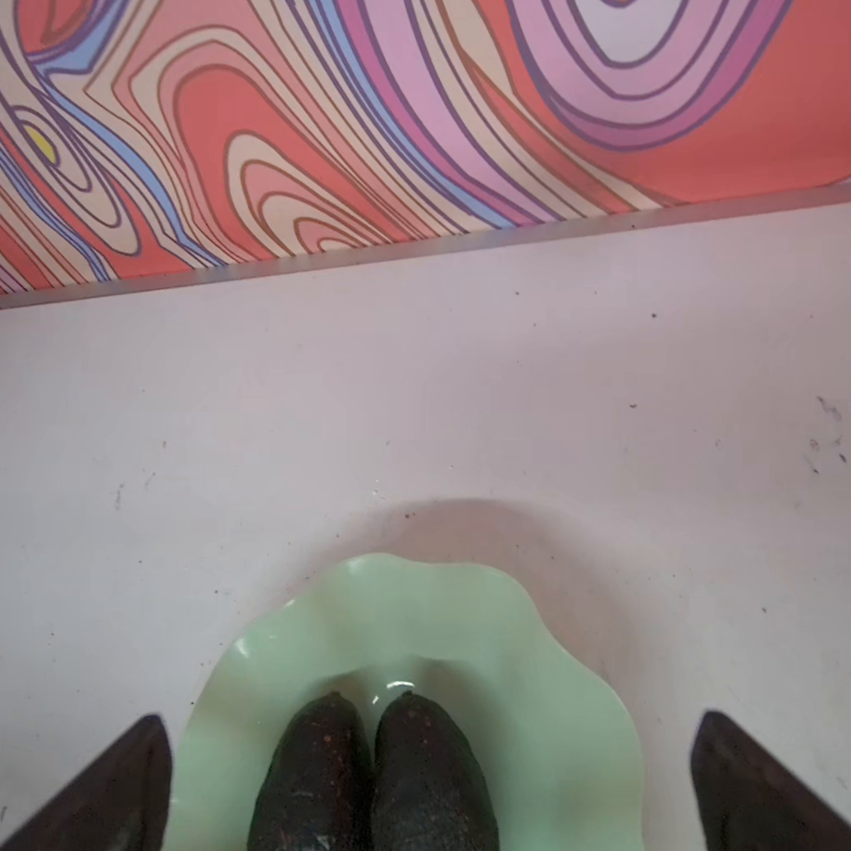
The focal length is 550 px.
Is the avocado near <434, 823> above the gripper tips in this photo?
no
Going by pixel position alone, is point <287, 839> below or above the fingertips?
below
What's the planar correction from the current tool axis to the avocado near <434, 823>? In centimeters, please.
right 0.6 centimeters and down 15.9 centimeters
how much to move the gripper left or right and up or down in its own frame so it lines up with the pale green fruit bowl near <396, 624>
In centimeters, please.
left 1.2 centimeters and down 13.2 centimeters
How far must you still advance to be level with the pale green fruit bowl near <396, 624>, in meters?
0.157 meters
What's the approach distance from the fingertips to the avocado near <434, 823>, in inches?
3.0 inches
